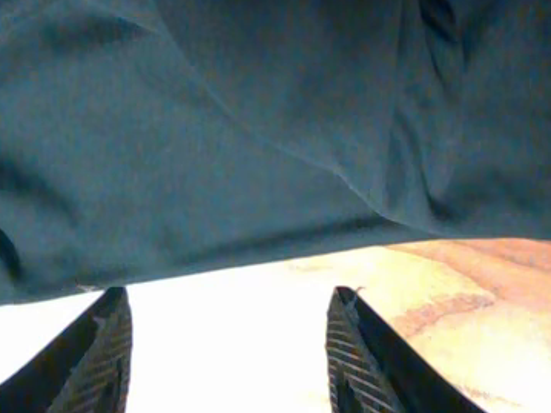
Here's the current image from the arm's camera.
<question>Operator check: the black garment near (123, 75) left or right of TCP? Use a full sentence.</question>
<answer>In the photo, the black garment near (123, 75) is found to the left of the gripper.</answer>
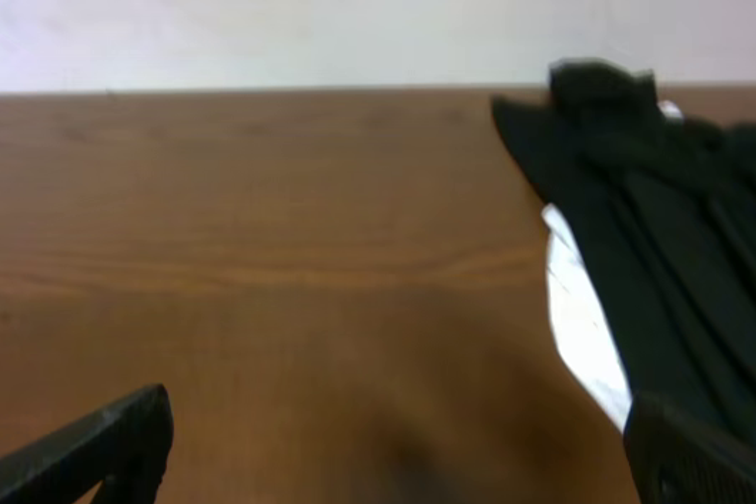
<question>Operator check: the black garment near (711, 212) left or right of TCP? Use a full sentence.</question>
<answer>In the photo, the black garment near (711, 212) is found to the right of the gripper.</answer>
